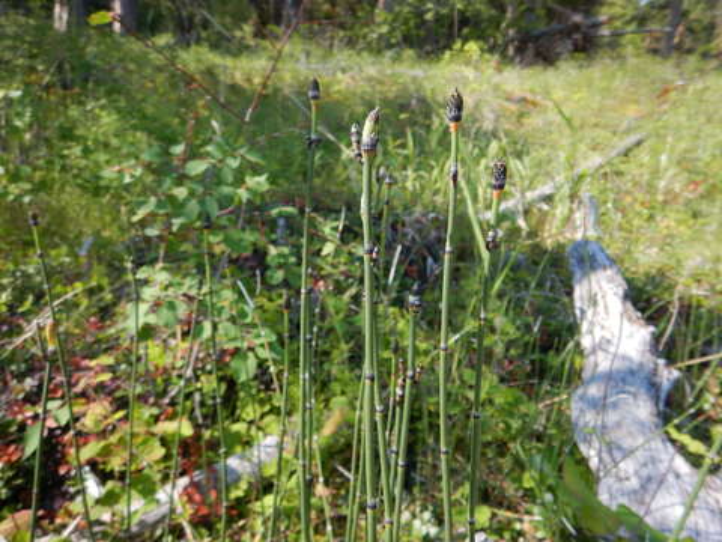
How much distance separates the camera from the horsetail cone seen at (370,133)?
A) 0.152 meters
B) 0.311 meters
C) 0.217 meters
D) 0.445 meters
C
